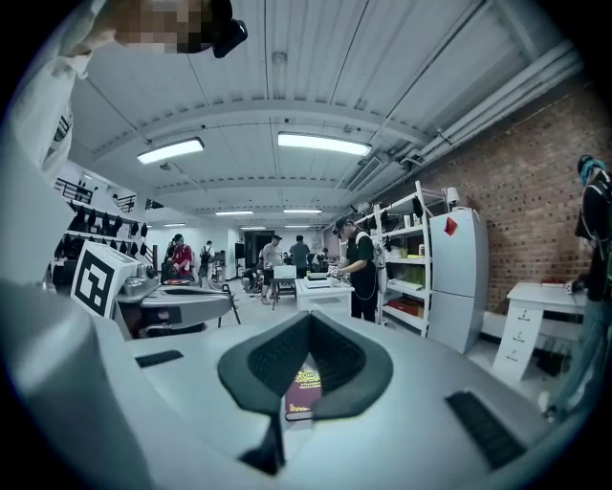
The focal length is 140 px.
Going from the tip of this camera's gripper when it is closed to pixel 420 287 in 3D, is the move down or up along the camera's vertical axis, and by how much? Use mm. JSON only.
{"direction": "down", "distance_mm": 580}

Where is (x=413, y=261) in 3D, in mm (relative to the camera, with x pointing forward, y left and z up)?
(1619, -1305, -273)

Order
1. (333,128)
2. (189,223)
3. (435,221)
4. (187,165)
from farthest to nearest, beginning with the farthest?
1. (189,223)
2. (187,165)
3. (333,128)
4. (435,221)

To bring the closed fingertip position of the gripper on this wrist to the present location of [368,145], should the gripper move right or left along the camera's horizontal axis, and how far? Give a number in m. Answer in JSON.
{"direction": "right", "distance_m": 0.734}

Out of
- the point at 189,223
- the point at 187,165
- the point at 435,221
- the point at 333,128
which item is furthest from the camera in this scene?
the point at 189,223

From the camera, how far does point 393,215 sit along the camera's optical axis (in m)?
2.643

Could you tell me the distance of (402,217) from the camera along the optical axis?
2475 mm

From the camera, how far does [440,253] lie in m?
1.256

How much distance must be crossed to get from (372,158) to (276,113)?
173.5 cm

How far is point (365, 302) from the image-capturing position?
1.597m

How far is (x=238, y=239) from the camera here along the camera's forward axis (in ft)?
15.906

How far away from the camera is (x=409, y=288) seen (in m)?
1.710

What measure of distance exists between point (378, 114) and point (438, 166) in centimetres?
120.5

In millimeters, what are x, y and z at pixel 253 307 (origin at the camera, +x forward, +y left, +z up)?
(2809, 1230, -1437)

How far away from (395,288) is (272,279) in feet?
7.142

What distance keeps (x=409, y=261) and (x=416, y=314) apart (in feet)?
2.601

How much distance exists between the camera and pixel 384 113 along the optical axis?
1.380m

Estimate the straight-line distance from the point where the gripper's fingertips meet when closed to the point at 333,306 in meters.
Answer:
1.549

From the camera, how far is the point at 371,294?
158.1 cm

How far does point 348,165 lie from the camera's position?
2.644 m

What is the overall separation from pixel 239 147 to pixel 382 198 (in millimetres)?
3108

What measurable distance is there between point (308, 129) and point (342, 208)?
122.15 inches

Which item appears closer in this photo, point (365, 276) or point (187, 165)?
point (365, 276)

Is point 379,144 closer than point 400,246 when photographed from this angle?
Yes

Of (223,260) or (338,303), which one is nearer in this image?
(338,303)

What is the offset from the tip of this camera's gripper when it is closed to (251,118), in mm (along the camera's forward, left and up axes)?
(1338, 753, 1614)

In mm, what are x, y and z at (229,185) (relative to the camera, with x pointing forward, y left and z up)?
(2920, 1852, 1256)
